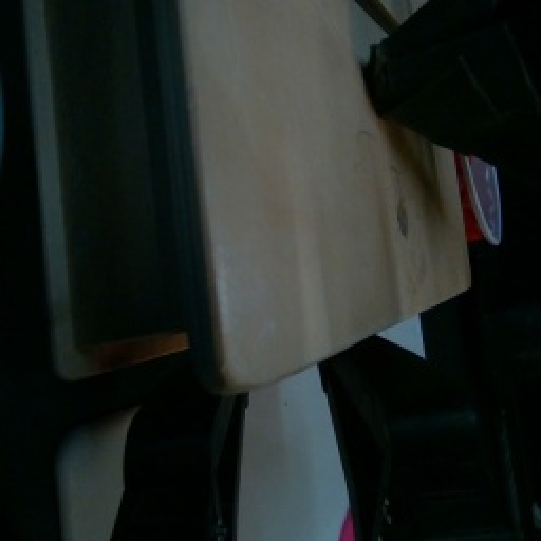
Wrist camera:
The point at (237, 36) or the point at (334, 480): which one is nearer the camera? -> The point at (237, 36).
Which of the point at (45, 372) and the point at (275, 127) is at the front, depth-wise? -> The point at (275, 127).
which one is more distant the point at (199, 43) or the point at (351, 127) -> The point at (351, 127).
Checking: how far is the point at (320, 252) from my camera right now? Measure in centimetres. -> About 6.8 cm.
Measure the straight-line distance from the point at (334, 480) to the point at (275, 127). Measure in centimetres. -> About 19.5 cm.
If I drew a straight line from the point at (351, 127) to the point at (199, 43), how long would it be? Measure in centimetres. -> About 4.7 cm.
